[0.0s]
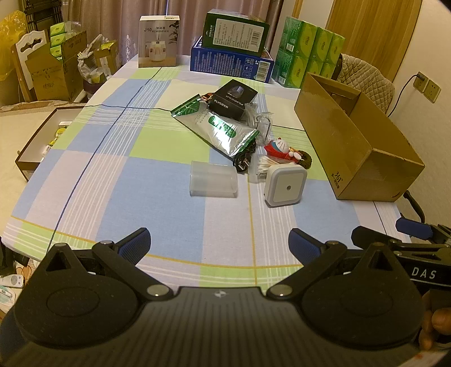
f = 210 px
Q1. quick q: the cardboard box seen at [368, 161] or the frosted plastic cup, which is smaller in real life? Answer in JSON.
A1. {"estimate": "frosted plastic cup"}

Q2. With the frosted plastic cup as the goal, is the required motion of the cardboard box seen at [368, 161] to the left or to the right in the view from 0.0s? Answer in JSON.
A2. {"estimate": "left"}

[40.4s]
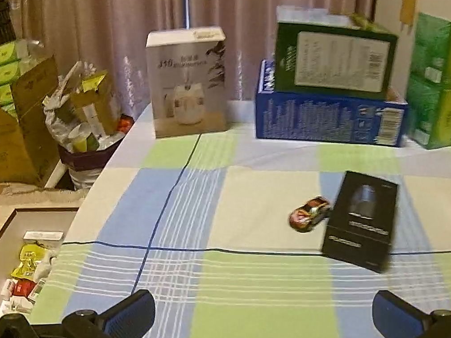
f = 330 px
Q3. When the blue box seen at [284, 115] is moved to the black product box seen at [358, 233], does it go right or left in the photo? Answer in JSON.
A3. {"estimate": "right"}

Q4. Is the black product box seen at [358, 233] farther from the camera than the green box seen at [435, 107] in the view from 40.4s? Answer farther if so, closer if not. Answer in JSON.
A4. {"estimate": "closer"}

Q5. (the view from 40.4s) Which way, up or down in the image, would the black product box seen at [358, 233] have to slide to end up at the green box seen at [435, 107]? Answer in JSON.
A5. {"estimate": "up"}

